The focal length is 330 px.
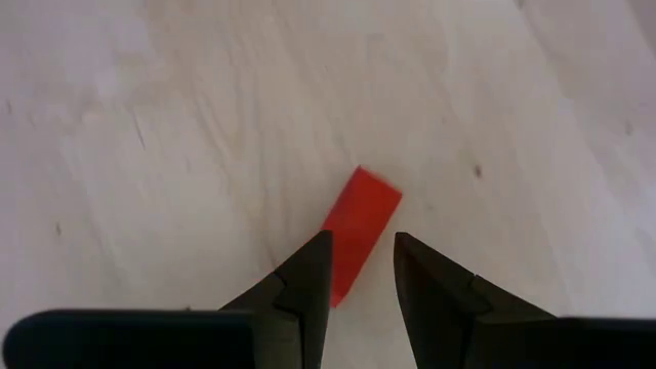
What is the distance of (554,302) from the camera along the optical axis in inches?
5.20

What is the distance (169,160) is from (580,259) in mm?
168

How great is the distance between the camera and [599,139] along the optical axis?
0.463ft

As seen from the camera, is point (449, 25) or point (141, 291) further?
point (449, 25)

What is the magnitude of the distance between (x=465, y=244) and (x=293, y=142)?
0.258 ft

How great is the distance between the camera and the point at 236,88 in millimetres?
128

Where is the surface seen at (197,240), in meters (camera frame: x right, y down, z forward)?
(-0.049, 0.019, 0.121)

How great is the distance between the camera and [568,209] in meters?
0.137

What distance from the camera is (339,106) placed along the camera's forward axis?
131 mm

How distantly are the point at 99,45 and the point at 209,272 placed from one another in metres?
0.095

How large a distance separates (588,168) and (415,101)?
8.0cm

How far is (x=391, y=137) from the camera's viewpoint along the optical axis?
132 mm

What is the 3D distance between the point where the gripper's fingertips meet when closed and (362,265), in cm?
1.9

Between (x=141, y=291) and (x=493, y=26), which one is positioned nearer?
(x=141, y=291)

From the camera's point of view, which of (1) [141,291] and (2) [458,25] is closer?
(1) [141,291]

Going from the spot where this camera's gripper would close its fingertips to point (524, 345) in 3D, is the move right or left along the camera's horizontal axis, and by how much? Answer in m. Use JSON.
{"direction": "right", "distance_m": 0.016}

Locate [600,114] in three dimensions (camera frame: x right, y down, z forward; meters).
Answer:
(0.117, -0.032, 0.142)

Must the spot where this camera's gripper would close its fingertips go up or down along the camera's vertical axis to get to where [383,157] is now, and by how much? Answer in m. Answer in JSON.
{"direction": "up", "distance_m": 0.031}

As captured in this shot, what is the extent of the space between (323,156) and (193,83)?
57 mm

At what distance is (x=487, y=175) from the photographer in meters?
0.134

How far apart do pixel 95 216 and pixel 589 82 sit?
0.207 m

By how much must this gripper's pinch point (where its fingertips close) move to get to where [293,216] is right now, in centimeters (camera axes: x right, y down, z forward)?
(-2.4, -0.8, 1.6)

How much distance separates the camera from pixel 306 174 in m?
0.127

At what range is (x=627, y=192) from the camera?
0.140 m

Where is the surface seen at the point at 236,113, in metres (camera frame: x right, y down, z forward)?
(-0.036, -0.029, 0.127)
